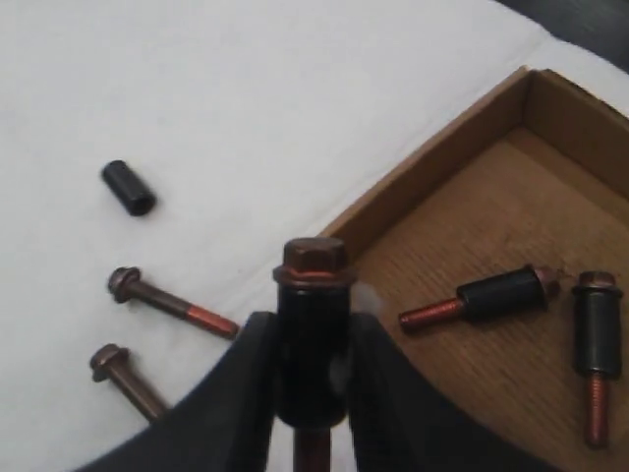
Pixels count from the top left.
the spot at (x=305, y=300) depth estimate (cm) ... 10.7
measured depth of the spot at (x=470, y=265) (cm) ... 24.6
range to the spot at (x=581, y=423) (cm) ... 20.6
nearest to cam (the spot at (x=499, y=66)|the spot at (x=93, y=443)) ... spot at (x=93, y=443)
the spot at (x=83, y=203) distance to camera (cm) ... 29.9
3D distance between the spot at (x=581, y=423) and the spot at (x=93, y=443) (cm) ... 22.1
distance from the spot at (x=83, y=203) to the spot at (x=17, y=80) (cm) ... 13.6
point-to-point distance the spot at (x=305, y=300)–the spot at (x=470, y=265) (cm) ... 16.1
